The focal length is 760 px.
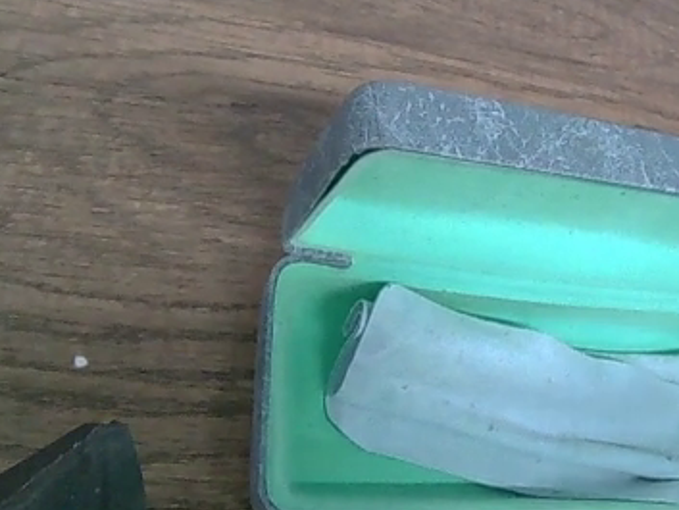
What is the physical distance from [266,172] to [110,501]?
0.484 ft

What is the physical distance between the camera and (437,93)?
150mm

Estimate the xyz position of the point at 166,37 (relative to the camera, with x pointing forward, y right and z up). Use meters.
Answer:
(0.241, -0.054, 0.069)

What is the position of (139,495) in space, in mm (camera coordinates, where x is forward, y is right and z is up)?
(103, -25, -30)

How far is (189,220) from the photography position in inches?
8.59

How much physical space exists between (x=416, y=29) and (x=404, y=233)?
10.3 cm

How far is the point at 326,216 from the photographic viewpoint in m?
0.196

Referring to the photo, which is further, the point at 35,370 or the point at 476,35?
the point at 476,35

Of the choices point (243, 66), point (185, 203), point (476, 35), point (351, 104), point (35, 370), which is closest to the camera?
point (351, 104)

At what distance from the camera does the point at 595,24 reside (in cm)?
30.9

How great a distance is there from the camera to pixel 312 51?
0.841ft

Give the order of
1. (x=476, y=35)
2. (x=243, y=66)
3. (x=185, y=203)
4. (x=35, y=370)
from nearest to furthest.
(x=35, y=370) → (x=185, y=203) → (x=243, y=66) → (x=476, y=35)

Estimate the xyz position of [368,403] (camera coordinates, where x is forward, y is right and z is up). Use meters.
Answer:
(0.204, 0.008, -0.039)

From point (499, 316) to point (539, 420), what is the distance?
0.031 metres

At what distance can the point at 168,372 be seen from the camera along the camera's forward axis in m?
0.200

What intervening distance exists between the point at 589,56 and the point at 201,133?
166 mm

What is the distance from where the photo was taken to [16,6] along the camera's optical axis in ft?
0.754

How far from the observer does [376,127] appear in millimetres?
145

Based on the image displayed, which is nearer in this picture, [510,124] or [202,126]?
[510,124]

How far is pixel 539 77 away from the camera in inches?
11.18

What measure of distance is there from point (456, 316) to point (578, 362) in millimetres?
41

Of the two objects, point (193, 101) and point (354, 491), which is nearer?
point (354, 491)
